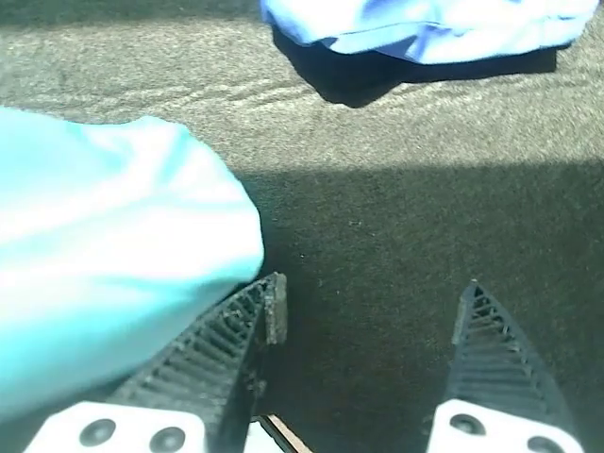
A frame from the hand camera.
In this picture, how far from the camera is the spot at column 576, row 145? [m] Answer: Looks like 0.254 meters.
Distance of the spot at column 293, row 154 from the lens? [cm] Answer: That's 25.2 centimeters.
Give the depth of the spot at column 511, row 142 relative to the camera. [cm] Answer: It's about 25.3 centimeters away.
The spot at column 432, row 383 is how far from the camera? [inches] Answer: 11.0 inches or so.
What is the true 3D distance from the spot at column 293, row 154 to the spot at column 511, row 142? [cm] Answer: Around 12.8 centimeters, point to point.
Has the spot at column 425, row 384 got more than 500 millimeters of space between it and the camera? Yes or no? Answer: No
